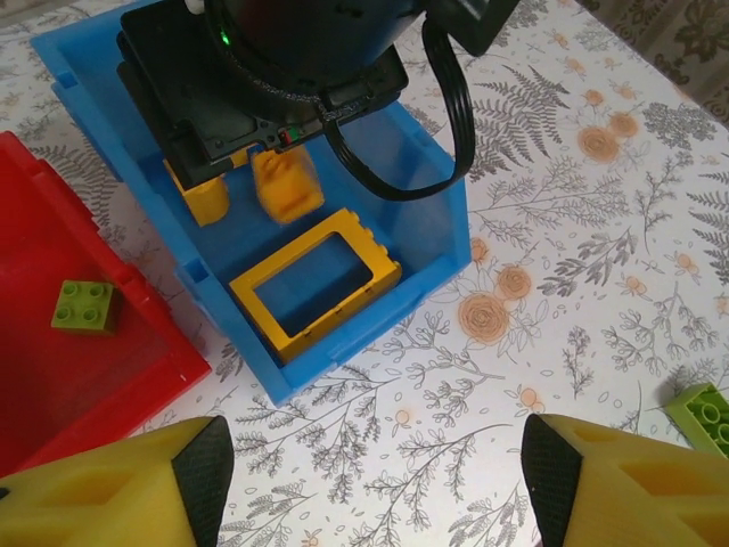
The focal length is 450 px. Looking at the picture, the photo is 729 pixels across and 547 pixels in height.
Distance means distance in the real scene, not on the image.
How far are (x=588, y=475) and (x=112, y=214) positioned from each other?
0.35 meters

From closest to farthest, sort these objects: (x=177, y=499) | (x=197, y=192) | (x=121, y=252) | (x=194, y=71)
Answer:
1. (x=177, y=499)
2. (x=194, y=71)
3. (x=197, y=192)
4. (x=121, y=252)

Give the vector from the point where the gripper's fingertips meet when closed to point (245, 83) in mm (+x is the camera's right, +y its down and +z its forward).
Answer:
(-44, -100, 59)

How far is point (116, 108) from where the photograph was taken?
0.29 m

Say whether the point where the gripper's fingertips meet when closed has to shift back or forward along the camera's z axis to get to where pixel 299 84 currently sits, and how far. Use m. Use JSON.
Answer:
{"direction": "forward", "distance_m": 0.049}

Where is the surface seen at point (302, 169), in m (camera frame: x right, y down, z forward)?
(-0.045, -0.072, 0.302)

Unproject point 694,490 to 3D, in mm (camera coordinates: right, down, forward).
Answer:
(48, 32, 64)

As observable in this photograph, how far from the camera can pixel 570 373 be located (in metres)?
0.33

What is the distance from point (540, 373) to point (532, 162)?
18.9cm

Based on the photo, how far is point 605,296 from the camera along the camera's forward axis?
0.36 meters

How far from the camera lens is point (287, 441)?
0.946 feet

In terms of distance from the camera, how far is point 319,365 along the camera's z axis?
254mm

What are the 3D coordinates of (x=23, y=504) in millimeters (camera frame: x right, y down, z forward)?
(-47, 31, 60)

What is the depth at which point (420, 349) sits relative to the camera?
322 mm

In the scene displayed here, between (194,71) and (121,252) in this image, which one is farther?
(121,252)

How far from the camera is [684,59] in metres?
0.50

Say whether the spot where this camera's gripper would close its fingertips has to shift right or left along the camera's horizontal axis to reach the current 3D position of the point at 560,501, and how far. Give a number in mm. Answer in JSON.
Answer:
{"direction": "right", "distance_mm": 32}

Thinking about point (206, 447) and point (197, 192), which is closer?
point (206, 447)

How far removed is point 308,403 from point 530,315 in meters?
0.18

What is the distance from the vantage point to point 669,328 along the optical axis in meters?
0.35

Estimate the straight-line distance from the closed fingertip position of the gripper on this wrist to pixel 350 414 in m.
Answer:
0.21

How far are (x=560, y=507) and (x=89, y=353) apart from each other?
1.001 feet

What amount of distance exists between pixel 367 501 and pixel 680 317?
288 mm

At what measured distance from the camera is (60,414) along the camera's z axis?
0.901ft

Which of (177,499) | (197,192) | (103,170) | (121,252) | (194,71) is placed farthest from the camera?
(103,170)

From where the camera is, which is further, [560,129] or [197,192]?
[560,129]

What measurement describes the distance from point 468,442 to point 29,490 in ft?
0.92
